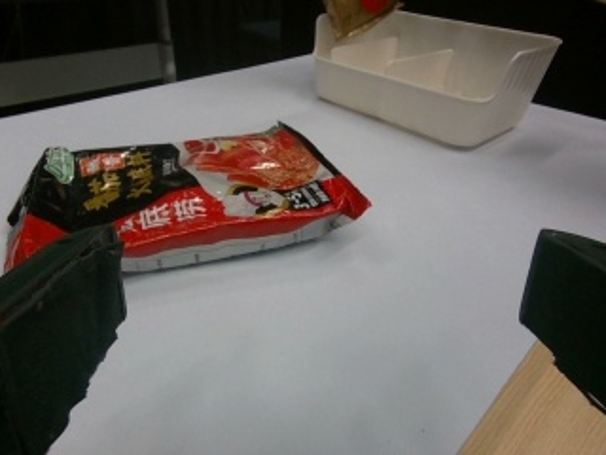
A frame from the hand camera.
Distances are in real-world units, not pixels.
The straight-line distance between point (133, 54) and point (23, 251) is 1.786 m.
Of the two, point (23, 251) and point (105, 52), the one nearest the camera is point (23, 251).
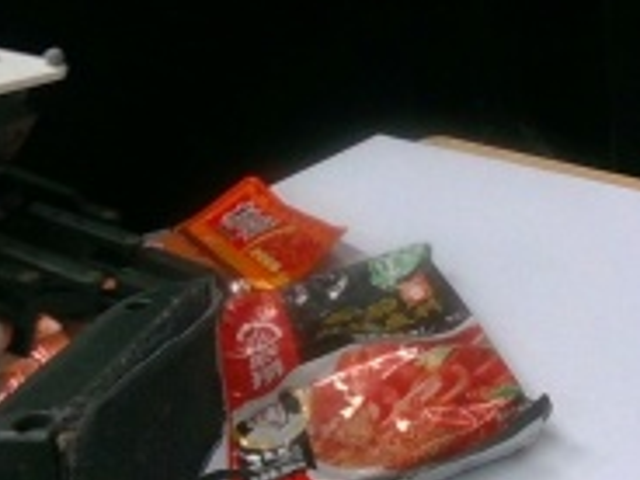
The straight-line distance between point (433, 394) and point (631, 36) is 1.407 m.
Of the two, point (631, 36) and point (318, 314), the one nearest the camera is point (318, 314).
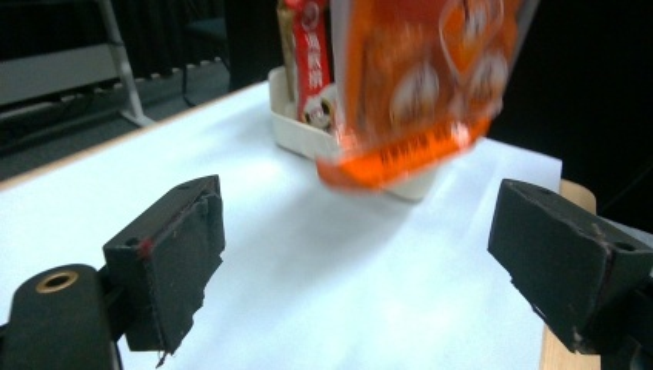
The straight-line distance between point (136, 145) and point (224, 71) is 2.268 m.
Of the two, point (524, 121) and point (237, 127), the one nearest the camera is point (237, 127).
